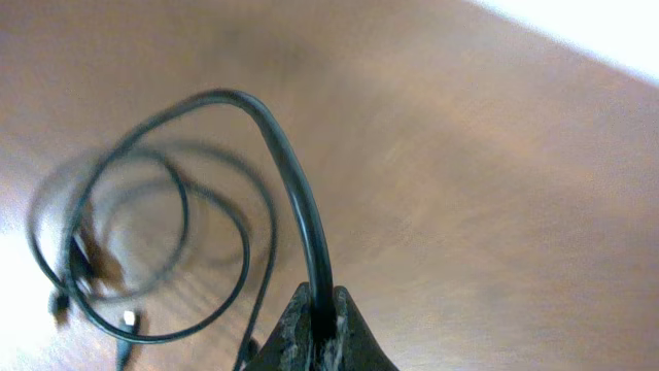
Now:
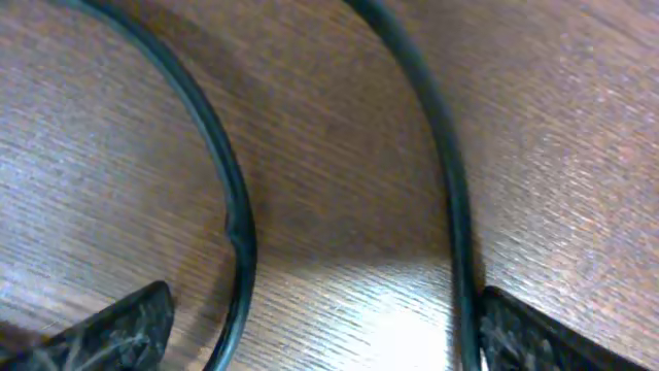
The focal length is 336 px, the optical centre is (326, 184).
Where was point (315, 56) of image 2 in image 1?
[265, 183]
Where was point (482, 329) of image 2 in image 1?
on the gripper
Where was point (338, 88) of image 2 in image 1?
[270, 192]
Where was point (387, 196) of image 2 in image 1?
[280, 226]
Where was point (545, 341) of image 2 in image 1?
on the gripper
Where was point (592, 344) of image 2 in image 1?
on the gripper
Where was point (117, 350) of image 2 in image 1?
on the gripper
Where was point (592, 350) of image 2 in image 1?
on the gripper
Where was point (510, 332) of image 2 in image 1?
on the gripper
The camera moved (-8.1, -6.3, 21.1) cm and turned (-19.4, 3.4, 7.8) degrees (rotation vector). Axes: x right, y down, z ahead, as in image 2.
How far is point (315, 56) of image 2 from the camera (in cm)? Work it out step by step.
Same point in image 1: (265, 183)
Lens distortion: small
With the camera's turn undone = (265, 183) rotated by (19.4, -3.4, -7.8) degrees = (232, 75)
Shift in x = 232 − 315 = -83 px
Pixels from centre = 232 − 326 = -94 px
Depth = (focal length × move right − pixels from centre × move ahead) / shift = (336 × (-8.1) − (-94) × 21.1) / (-83) = (-2721.6 − (-1983.4)) / (-83) = -738.2 / (-83) = 8.9 cm
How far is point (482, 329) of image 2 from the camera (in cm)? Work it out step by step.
Same point in image 1: it moves with the camera, so can't triangulate
Estimated depth ≈ 9.1 cm
